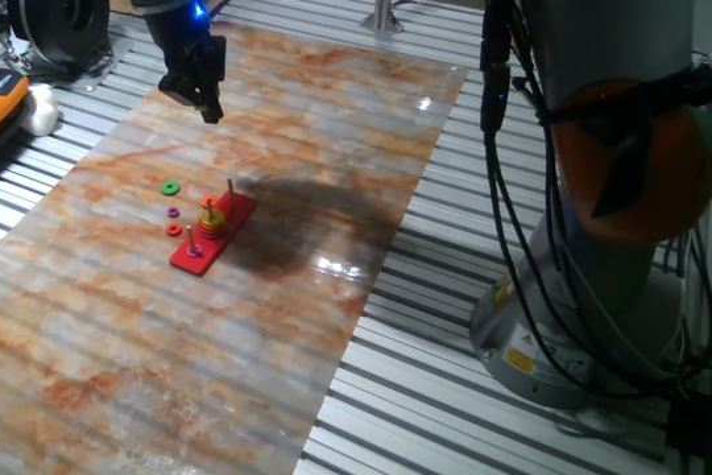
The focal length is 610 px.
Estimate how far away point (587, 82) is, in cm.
46.8
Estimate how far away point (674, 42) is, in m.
0.44
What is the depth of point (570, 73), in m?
0.48
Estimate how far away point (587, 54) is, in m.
0.46
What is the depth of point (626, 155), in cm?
46.6
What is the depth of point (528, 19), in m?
0.50
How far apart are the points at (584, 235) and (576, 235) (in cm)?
0.9
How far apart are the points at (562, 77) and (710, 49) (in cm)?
9.9
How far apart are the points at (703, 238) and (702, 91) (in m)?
0.12
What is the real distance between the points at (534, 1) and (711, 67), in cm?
13.6
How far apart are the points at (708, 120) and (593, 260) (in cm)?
14.3
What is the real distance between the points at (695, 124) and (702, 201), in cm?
6.0
